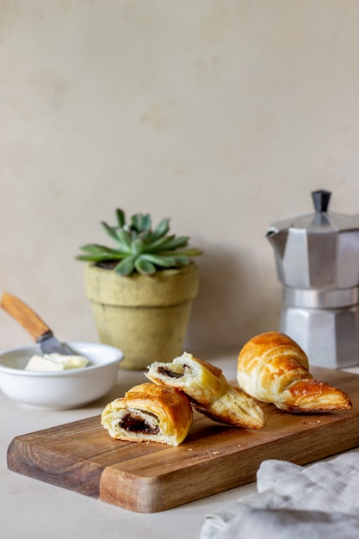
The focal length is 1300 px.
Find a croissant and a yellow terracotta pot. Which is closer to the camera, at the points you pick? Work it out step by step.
Croissant: at (208, 391), depth ≈ 105.0 cm
Yellow terracotta pot: at (142, 312), depth ≈ 131.3 cm
Depths: 105.0 < 131.3
Answer: croissant
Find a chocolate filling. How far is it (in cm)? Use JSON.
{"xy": [137, 424], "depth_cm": 103.7}
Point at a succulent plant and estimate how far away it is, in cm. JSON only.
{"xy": [139, 247], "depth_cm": 131.0}
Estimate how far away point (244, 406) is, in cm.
105.5
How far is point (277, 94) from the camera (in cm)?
140.5
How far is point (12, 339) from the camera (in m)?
1.445
